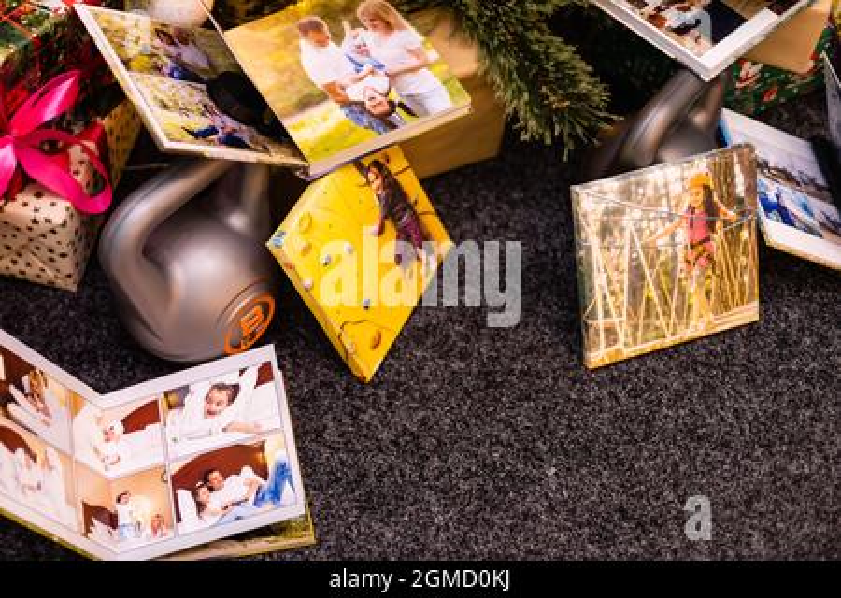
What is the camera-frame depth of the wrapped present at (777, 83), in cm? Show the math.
Edge pixels: (726, 86), (830, 47)
Physical size across the view ≈ 12.3 cm
Apparent size = √((830 - 726)² + (86 - 47)²) = 111 px
Focal length ≈ 920 px
Distance from the camera = focal length · physical size / apparent size = 920 · 12.3 / 111 = 101.9 cm
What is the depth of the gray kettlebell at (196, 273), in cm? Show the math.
Edge pixels: (190, 160), (190, 363)
Physical size across the view ≈ 17.0 cm
Apparent size = 363 - 160 = 203 px
Distance from the camera = focal length · physical size / apparent size = 920 · 17.0 / 203 = 77.0 cm
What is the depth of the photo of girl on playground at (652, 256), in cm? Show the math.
Edge pixels: (747, 144), (587, 367)
Physical size across the view ≈ 25.3 cm
Apparent size = √((747 - 587)² + (367 - 144)²) = 274 px
Distance from the camera = focal length · physical size / apparent size = 920 · 25.3 / 274 = 84.9 cm
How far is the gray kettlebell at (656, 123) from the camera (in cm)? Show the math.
Edge pixels: (584, 179), (726, 75)
Physical size across the view ≈ 16.8 cm
Apparent size = √((726 - 584)² + (179 - 75)²) = 176 px
Distance from the camera = focal length · physical size / apparent size = 920 · 16.8 / 176 = 87.8 cm
